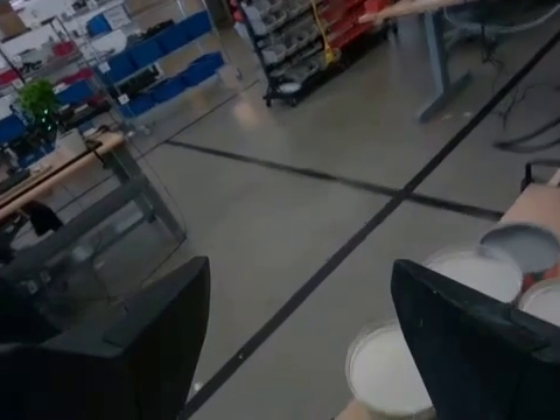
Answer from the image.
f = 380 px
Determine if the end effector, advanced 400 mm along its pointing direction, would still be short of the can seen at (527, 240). no
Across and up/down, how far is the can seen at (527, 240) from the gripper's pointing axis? right: 211 mm / down: 80 mm
